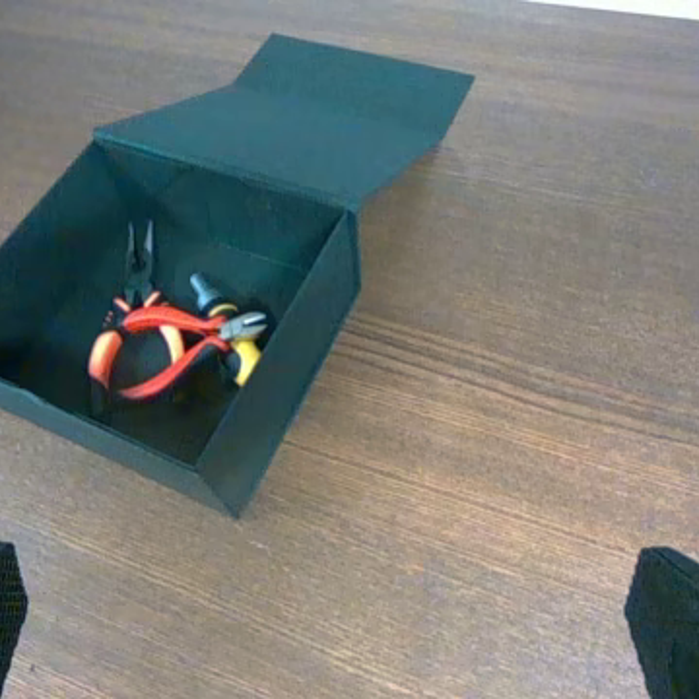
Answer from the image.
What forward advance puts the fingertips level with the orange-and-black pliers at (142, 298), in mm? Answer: 347 mm.
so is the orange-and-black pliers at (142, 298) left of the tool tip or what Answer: Yes.
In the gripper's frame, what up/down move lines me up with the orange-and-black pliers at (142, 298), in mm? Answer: 82 mm down.
